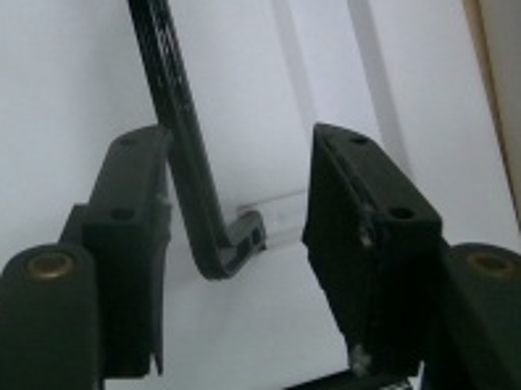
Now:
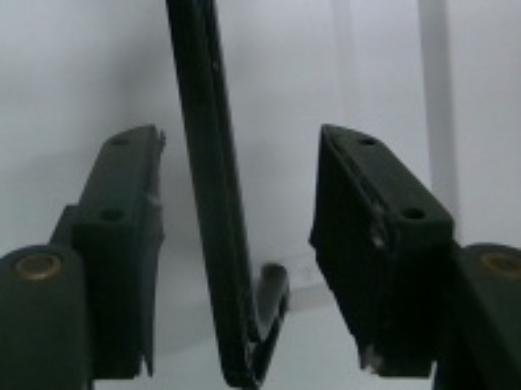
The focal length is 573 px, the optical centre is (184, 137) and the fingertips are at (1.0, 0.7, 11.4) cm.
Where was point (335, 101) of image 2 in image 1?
[285, 78]
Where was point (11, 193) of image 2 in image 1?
[28, 191]
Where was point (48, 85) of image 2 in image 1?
[47, 87]
